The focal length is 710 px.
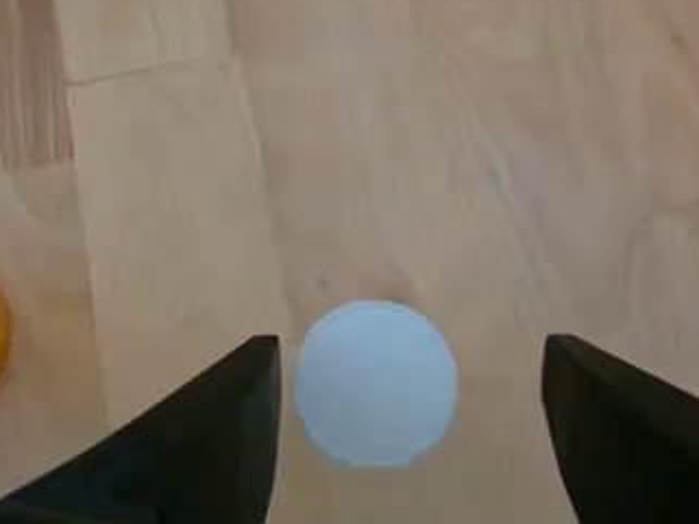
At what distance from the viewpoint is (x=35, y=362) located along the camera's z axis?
17.1 cm

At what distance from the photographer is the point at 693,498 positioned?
6.9cm

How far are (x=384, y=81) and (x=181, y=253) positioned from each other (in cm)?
7.0

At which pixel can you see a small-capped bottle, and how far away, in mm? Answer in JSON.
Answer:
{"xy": [375, 385], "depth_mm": 112}

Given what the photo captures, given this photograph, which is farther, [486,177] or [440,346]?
[486,177]

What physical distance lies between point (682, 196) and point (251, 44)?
120 mm

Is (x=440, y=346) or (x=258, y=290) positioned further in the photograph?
(x=258, y=290)

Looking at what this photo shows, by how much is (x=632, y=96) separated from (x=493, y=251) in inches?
2.27

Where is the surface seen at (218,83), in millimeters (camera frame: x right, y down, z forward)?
(-35, -47, 185)

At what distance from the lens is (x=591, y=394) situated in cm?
8.9

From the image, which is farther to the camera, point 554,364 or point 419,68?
point 419,68

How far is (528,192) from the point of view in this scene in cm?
18.2

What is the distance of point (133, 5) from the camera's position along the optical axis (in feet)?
0.62

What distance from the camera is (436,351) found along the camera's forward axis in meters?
0.11

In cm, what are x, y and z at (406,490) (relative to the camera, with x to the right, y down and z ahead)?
(1.3, 5.4, 16.7)

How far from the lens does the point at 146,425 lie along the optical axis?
0.07m

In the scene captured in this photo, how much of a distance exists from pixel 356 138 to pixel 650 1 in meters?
0.09

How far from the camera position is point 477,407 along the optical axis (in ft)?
0.56
